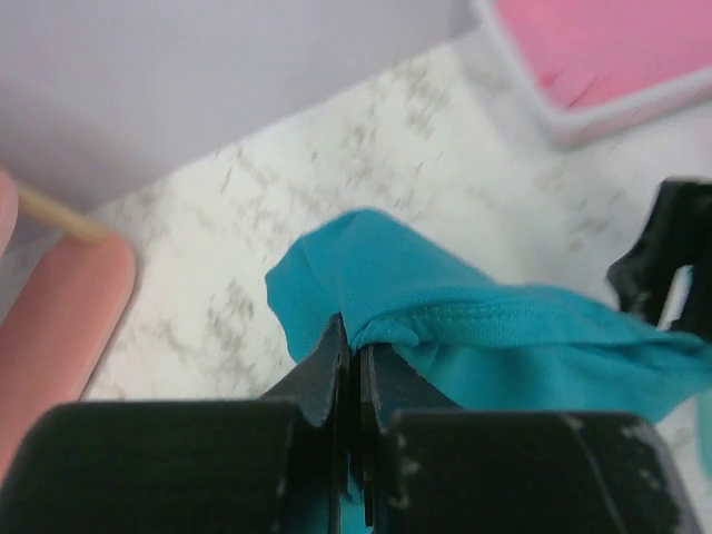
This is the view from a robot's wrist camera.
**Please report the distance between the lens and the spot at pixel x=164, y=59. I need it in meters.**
0.51

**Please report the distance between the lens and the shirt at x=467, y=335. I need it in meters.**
0.13

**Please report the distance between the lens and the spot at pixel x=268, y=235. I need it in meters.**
0.57

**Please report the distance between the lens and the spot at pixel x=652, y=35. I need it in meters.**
0.47

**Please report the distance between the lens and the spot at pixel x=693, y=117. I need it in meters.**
0.47

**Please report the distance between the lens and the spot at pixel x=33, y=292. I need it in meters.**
0.61

